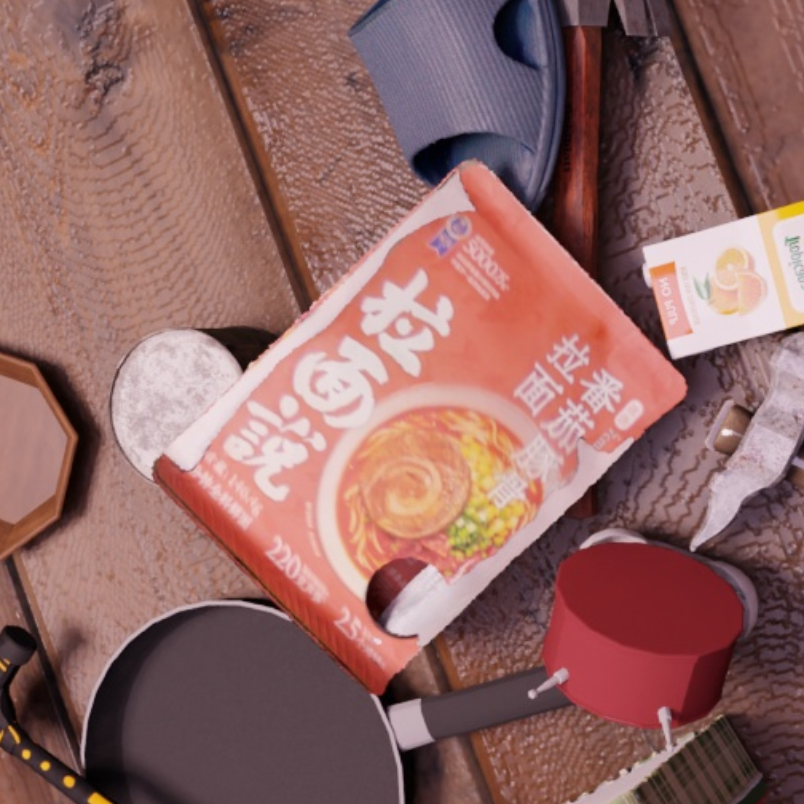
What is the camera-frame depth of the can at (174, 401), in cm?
82.4
